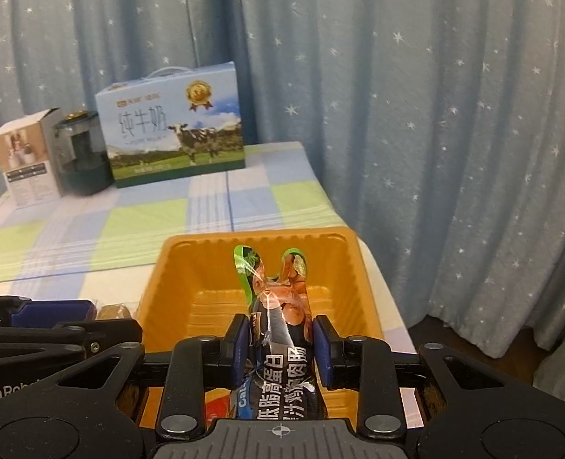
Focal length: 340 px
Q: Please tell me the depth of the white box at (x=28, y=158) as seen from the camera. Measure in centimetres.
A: Around 59.2 cm
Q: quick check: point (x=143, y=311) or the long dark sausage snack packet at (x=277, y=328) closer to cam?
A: The long dark sausage snack packet at (x=277, y=328)
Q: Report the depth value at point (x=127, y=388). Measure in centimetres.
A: Around 7.0 cm
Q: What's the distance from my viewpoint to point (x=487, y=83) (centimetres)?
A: Around 72.6 cm
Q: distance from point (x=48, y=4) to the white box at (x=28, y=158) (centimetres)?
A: Around 55.2 cm
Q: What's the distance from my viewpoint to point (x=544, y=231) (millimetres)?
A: Around 795 mm
